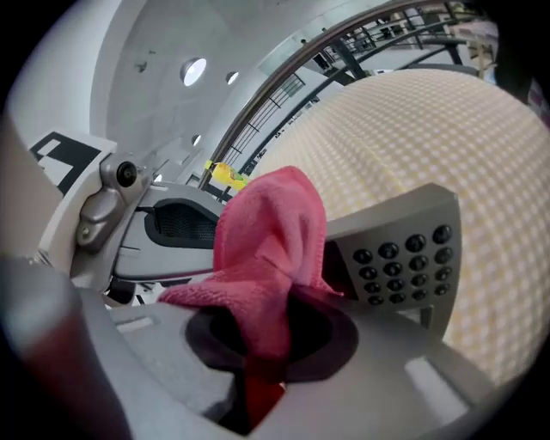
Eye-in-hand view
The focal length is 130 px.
Operator: Has point (174, 171) got more than 30 feet of space between it and the camera? Yes or no?
Robot: no
Operator: Has point (207, 179) got more than 8 feet of space between it and the camera? Yes or no?
Robot: no
Operator: Has point (239, 242) got more than 0.4 feet of space between it and the camera? Yes or no?
Robot: no
